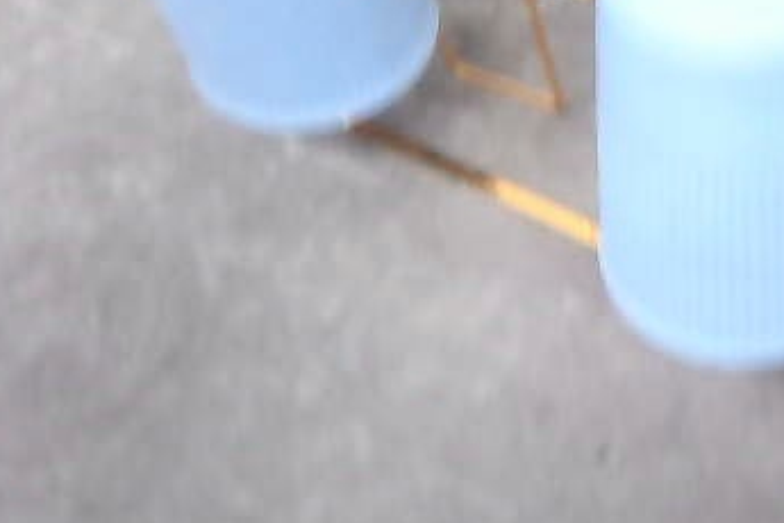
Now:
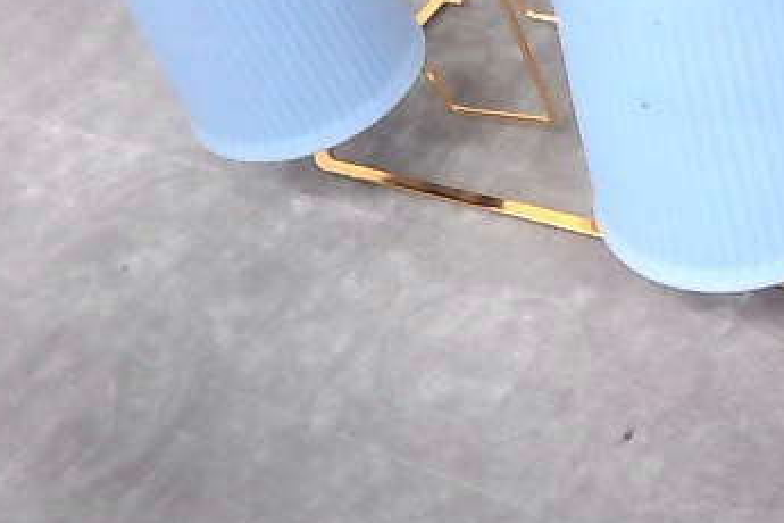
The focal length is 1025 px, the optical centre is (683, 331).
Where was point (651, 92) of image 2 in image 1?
[682, 203]
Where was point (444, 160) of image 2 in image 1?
[443, 124]
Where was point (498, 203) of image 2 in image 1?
[497, 184]
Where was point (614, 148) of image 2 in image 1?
[636, 231]
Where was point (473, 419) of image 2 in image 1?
[457, 414]
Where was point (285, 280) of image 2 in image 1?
[275, 230]
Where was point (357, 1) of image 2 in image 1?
out of view
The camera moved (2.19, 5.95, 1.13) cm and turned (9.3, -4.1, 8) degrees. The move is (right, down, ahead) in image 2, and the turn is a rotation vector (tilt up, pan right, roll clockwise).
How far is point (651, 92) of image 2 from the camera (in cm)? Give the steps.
Match in image 1: (682, 203)
Lens distortion: small
Corrected for the turn = (682, 203) rotated by (-9.3, 4.1, -8) degrees = (749, 366)
Disparity in y = 366 - 92 = 274 px
Pixels from centre = 366 - 331 = 35 px
Depth = (focal length * move down - pixels from centre * move ahead) / disparity = (1025 * 5.95 - 35 * 1.13) / 274 = (6098.75 - 39.55) / 274 = 6059.2 / 274 = 22.1 cm
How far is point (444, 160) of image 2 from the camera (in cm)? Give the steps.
Match in image 1: (443, 124)
Lens distortion: small
Corrected for the turn = (443, 124) rotated by (-9.3, 4.1, -8) degrees = (508, 323)
Disparity in y = 323 - 160 = 163 px
Pixels from centre = 323 - 331 = -8 px
Depth = (focal length * move down - pixels from centre * move ahead) / disparity = (1025 * 5.95 - (-8) * 1.13) / 163 = (6098.75 - (-9.04)) / 163 = 6107.79 / 163 = 37.5 cm
